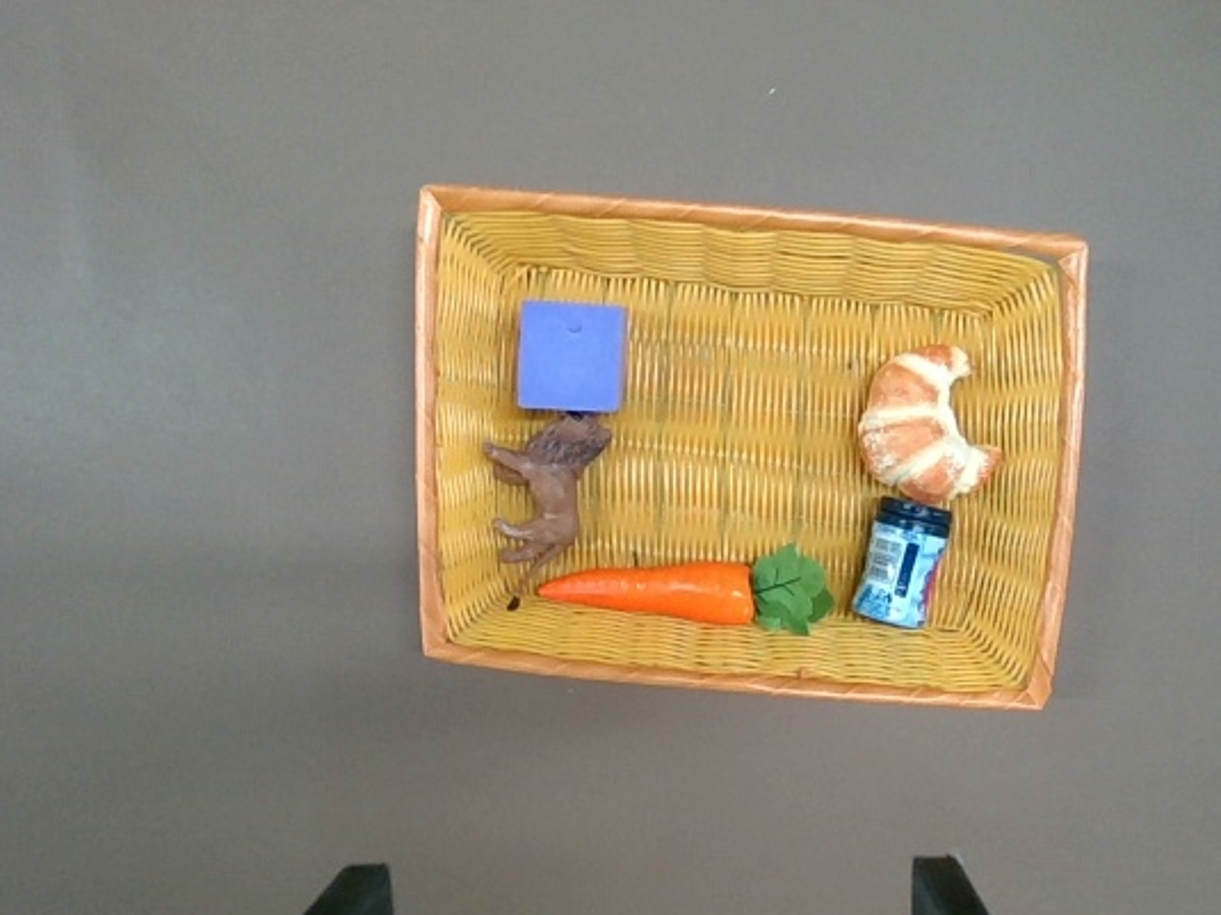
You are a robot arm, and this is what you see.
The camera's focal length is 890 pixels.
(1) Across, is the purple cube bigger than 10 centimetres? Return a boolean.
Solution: false
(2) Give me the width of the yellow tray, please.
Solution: About 38.9 centimetres, judging by the image.
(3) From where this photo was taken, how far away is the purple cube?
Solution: 51.1 centimetres.
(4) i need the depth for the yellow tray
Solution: Roughly 56.5 centimetres from the viewpoint.
